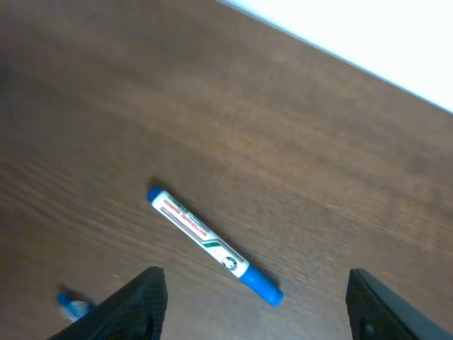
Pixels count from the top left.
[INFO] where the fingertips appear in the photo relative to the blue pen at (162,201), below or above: below
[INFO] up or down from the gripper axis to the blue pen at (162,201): down
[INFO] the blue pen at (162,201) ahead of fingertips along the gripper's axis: 142 millimetres
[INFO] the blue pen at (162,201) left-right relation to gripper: left
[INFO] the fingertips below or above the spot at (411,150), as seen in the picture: below
